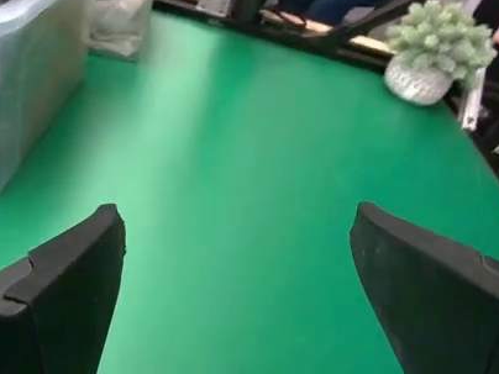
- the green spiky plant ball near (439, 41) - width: 11 cm
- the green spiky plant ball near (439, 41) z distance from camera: 65 cm
